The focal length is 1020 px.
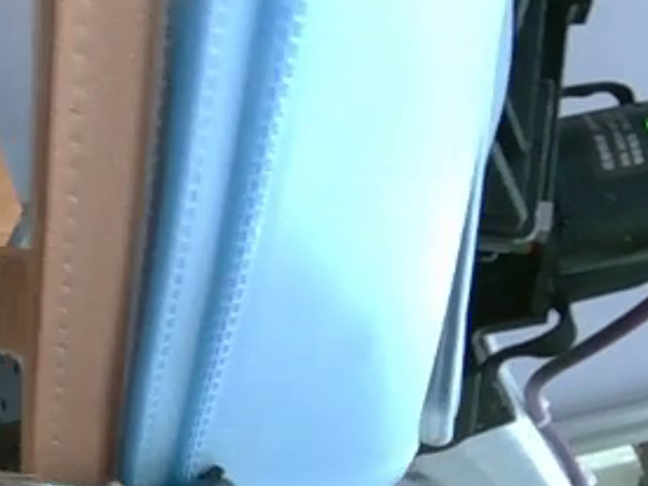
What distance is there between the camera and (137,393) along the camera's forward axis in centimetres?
12.2

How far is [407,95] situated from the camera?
131 mm

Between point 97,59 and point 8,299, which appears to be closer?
point 97,59

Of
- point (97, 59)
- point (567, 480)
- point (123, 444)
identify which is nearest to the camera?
point (97, 59)

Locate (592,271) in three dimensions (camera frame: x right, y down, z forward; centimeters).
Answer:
(9.5, 1.2, 39.7)

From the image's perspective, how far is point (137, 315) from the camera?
0.385 ft

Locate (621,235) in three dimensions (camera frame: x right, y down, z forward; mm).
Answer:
(100, -1, 380)

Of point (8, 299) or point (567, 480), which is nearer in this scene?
point (8, 299)

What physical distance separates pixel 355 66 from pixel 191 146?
0.023 m

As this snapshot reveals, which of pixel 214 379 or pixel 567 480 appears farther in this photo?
pixel 567 480

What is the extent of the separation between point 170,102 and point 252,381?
4.3 cm

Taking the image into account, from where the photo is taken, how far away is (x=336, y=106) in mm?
123

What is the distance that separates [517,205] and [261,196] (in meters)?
0.168

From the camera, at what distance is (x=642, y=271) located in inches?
15.96

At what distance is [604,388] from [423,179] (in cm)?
74.2

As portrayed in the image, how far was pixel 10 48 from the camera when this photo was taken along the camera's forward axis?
697 mm

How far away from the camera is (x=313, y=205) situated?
127mm

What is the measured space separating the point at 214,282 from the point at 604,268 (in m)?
0.295

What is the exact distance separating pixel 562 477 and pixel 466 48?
418 millimetres

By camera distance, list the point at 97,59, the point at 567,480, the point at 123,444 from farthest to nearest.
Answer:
1. the point at 567,480
2. the point at 123,444
3. the point at 97,59

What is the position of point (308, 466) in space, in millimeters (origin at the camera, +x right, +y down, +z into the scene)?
(-2, 33, 150)

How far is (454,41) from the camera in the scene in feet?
0.438

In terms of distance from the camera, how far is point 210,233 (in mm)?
118
